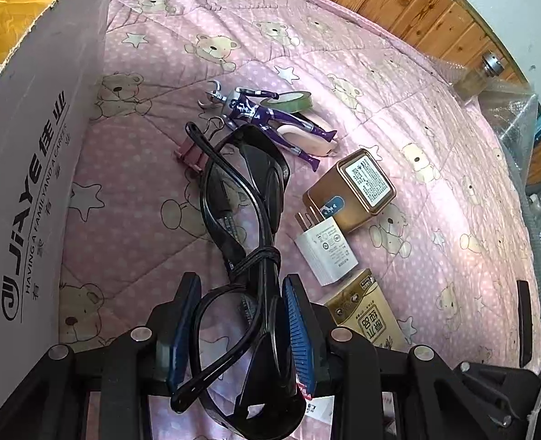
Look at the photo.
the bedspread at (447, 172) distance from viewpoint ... 0.369 meters
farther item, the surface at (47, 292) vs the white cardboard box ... The surface at (47, 292)
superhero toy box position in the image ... Not in this picture
